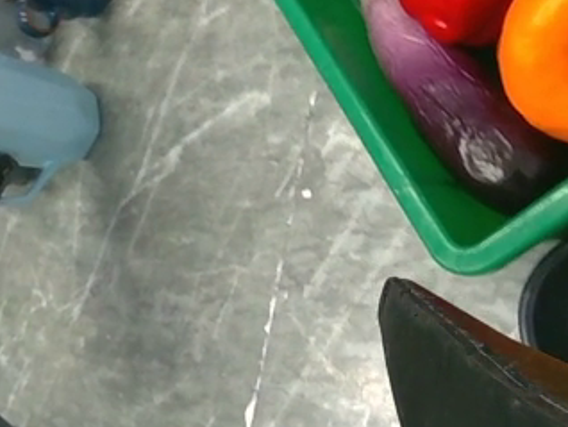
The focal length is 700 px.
Q: Could you estimate how far the spot at (559,333) is from the camera?
A. 31.7cm B. 6.6cm C. 14.4cm D. 3.0cm
A: A
Q: please estimate depth for the spot at (434,377)
A. 45.1cm B. 6.0cm C. 11.8cm D. 23.0cm
A: C
Q: Taking 88cm as the threshold, is the spot at (265,342) beyond it from the camera?
A. No B. Yes
A: A
Q: Which is farther out, the spot at (415,365) or the spot at (240,268)?
A. the spot at (240,268) B. the spot at (415,365)
A: A
Q: Tell me the distance from the camera to the spot at (442,293).
A. 52.4cm B. 36.2cm
A: B
Q: Depth reading at the spot at (252,299)?
A. 76.2cm B. 25.1cm C. 132.8cm D. 43.8cm
A: D
